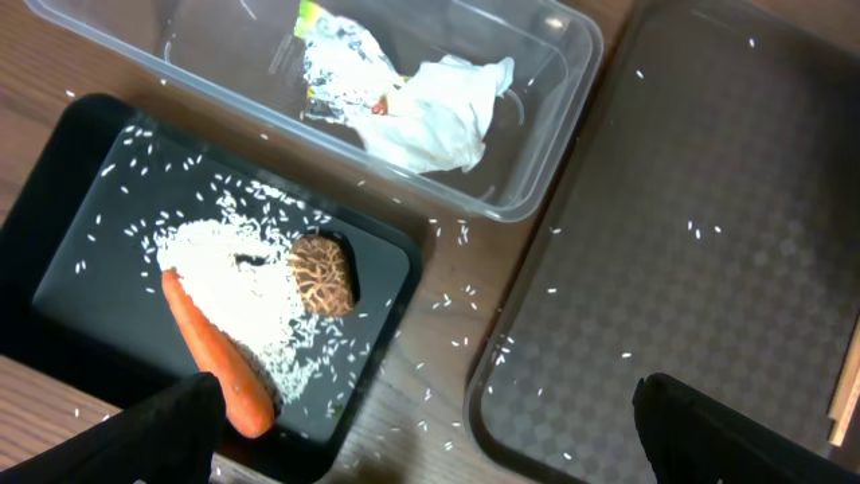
* **distance from fingertips to the carrot at pixel (219, 360):** 27 cm.
* **the black tray at pixel (90, 331) L/R of the fingertips:** Left.
* **the black tray at pixel (90, 331) forward offset from fingertips along the tool axis:** 19 cm.
